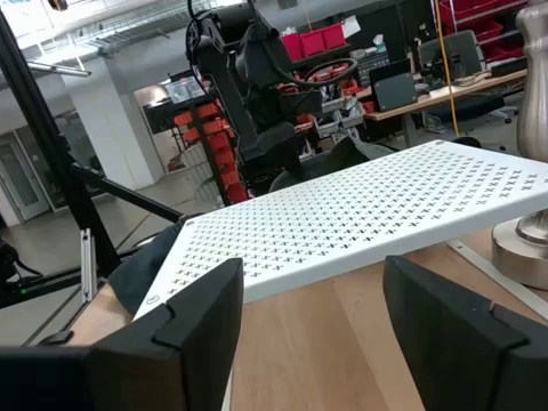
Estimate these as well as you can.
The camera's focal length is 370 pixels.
I'm trying to tell which is farther from the camera, the spot at pixel <198, 97> or the spot at pixel <82, 114>. -> the spot at pixel <82, 114>
Farther one, the spot at pixel <510, 168> or the spot at pixel <509, 209>? -> the spot at pixel <510, 168>
Of the spot at pixel <279, 305> and the spot at pixel <327, 96>, which lies nearer to the camera? -> the spot at pixel <279, 305>
I'd like to know the distance between the spot at pixel <82, 114> and the spot at pixel <279, 305>. [m] -> about 5.476 meters
Give the depth of the spot at pixel <484, 363> relative to the camera. [m] -> about 0.062 meters
